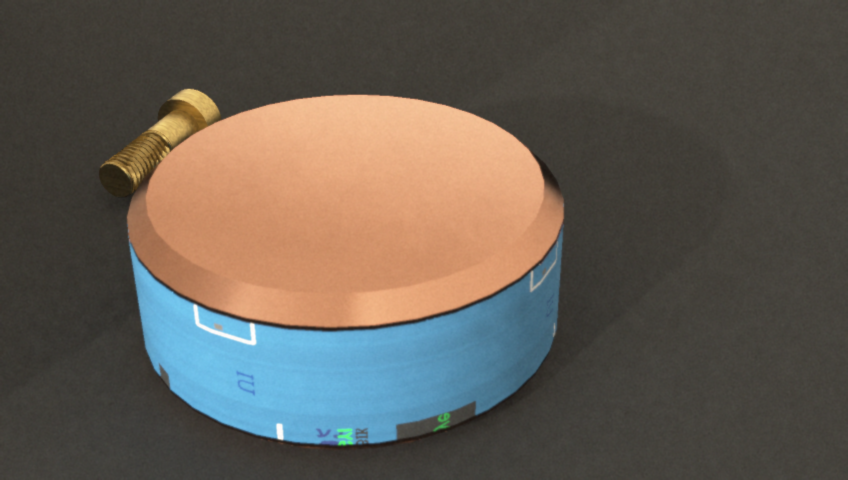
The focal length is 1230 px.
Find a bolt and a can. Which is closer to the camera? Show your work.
Bolt: pixel (158, 141), depth ≈ 30.4 cm
Can: pixel (347, 270), depth ≈ 21.3 cm
Compare the depths: 21.3 < 30.4
Closer to the camera: can
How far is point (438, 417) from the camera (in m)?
0.22
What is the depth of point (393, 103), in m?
0.27
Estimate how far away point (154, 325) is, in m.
0.23
